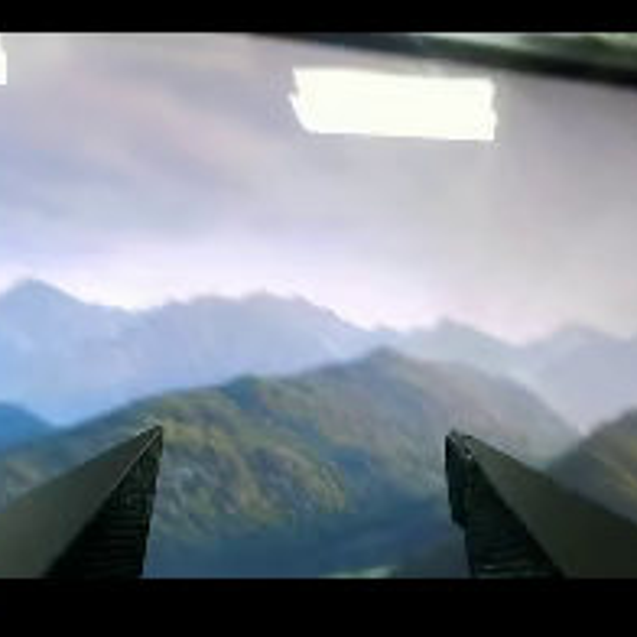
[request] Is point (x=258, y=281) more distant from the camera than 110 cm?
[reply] nope
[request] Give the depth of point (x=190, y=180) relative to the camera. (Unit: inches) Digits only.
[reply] 28.5
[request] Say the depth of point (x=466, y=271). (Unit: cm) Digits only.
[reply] 82.9
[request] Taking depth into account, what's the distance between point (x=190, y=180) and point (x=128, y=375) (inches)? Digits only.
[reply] 8.3
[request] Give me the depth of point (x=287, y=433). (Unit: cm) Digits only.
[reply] 70.1
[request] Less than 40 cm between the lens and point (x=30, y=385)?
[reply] nope
